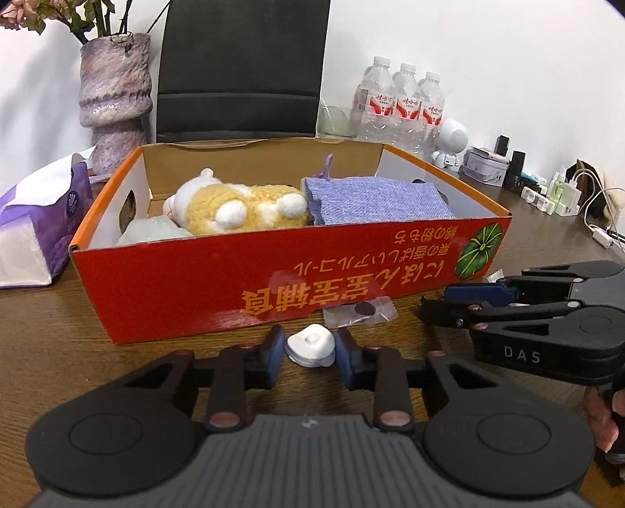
[request] 0.3 meters: is the yellow plush @ x=238, y=205 farther than that from the camera? Return JSON.
[reply] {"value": false}
[request] Which one is farther, camera-wise: the vase @ x=115, y=98 or the purple cloth @ x=375, y=199? Return JSON.
[reply] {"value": "vase"}
[request] So is the dark disc @ x=360, y=308 further from the camera than 0.084 meters, would you say? Return JSON.
[reply] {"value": true}
[request] the depth at the red cardboard box @ x=274, y=281? I need it in m. Return JSON.
[reply] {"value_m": 0.161}
[request] I need the depth offset of the point at x=465, y=158 relative to the black bag @ x=242, y=70, please. I need it in m. Return JSON.
[reply] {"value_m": 0.300}
[request] Estimate how far from the lens the point at x=326, y=301 is. I need it in m. Return JSON.
[reply] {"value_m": 0.188}
